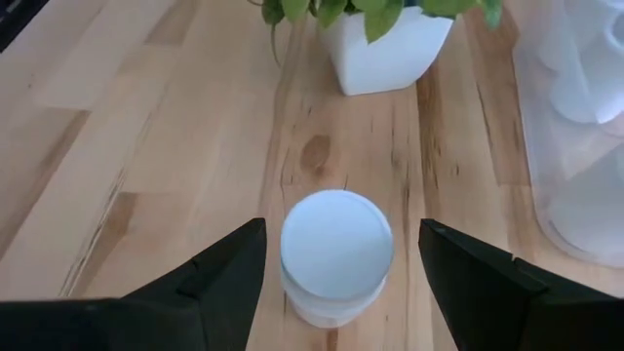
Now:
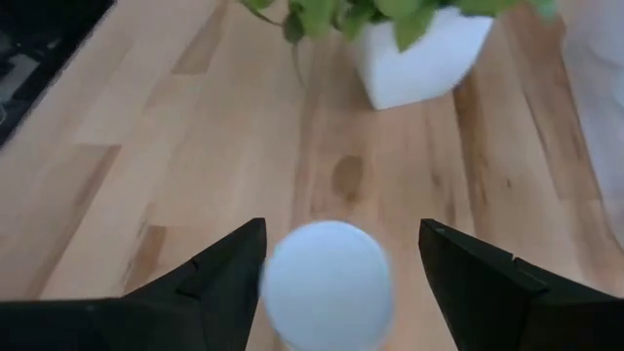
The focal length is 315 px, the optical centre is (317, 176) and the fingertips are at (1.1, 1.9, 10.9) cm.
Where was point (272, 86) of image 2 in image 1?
[248, 64]
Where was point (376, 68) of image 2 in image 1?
[348, 56]
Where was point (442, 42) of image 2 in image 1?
[406, 37]
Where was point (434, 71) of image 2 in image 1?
[399, 64]
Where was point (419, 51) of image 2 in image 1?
[386, 44]
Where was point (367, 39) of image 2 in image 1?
[341, 28]
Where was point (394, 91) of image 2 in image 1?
[363, 79]
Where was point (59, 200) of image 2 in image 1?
[25, 159]
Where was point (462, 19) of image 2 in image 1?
[425, 19]
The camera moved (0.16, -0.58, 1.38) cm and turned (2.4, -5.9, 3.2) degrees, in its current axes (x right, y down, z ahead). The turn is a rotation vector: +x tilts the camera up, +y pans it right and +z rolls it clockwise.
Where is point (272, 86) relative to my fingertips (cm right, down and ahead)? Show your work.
In image 1: (248, 64)
Lens distortion: small
Without the rotation = (248, 64) rotated by (-2.4, 5.9, -3.2) degrees = (276, 83)
Shift in x = 276 - 272 = 4 px, too small to triangulate
Estimated depth: about 24.3 cm
Right of the camera = (x - centre x) * depth / focal length = (272 - 317) * 24.3 / 315 = -3.5 cm
Down from the camera = (y - centre y) * depth / focal length = (86 - 176) * 24.3 / 315 = -6.9 cm
From the fingertips = (right, down, depth) - fingertips = (-3.5, -6.9, 24.3) - (1.1, 1.9, 10.9) = (-4.6, -8.8, 13.4) cm
Between the fingers? no
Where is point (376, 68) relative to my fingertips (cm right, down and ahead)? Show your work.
In image 1: (348, 56)
Lens distortion: small
Without the rotation = (348, 56) rotated by (-2.4, 5.9, -3.2) degrees = (374, 67)
Shift in x = 374 - 376 = -2 px, too small to triangulate
Estimated depth: about 16.8 cm
Right of the camera = (x - centre x) * depth / focal length = (376 - 317) * 16.8 / 315 = 3.1 cm
Down from the camera = (y - centre y) * depth / focal length = (68 - 176) * 16.8 / 315 = -5.8 cm
From the fingertips = (right, down, depth) - fingertips = (3.1, -5.8, 16.8) - (1.1, 1.9, 10.9) = (2.0, -7.7, 5.9) cm
Between the fingers? no
